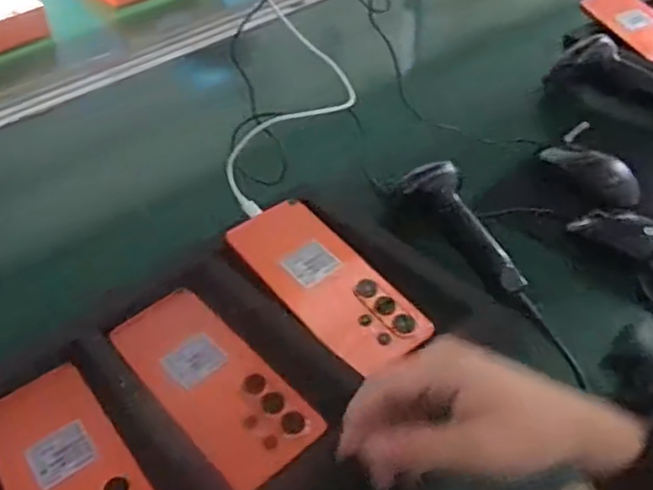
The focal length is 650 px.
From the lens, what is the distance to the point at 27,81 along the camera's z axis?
3.754 feet

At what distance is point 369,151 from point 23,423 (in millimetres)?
492

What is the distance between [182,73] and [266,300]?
2.138 ft

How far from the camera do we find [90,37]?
1.257 m

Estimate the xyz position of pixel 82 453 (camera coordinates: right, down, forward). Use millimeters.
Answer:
(-163, 138, 421)

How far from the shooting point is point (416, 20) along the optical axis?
2053 mm

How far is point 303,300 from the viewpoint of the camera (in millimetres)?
510

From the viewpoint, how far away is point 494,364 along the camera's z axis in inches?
15.33

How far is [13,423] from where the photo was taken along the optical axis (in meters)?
0.432

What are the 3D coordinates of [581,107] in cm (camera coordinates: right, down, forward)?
(32.6, -18.3, 89.9)

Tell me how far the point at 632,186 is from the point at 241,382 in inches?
18.73

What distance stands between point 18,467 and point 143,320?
0.437 ft

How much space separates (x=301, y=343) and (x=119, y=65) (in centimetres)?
72.7

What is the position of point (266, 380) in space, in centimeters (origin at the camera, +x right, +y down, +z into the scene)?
(-4.5, 9.5, 46.8)

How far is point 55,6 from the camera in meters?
1.258

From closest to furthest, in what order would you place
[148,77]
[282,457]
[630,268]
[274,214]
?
[282,457]
[274,214]
[630,268]
[148,77]

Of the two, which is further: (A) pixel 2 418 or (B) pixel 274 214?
(B) pixel 274 214

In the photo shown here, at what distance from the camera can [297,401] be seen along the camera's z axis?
17.91 inches

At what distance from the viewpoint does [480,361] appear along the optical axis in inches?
15.31

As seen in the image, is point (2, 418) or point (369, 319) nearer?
point (2, 418)

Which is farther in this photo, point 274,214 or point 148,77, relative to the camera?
point 148,77

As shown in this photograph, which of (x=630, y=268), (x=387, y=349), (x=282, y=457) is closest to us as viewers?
(x=282, y=457)

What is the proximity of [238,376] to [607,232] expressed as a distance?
395 mm
